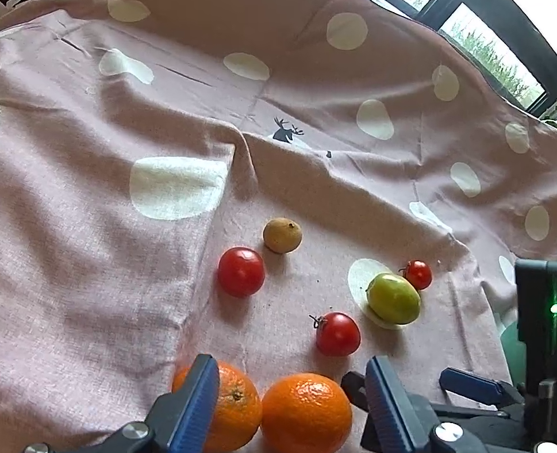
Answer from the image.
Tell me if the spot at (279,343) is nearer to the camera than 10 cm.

no

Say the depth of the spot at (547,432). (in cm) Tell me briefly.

Somewhere near 9.3 cm.

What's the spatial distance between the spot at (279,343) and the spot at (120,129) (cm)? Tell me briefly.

Somewhere around 20.1 cm.

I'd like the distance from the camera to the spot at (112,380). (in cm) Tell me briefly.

Estimated at 12.8 cm.

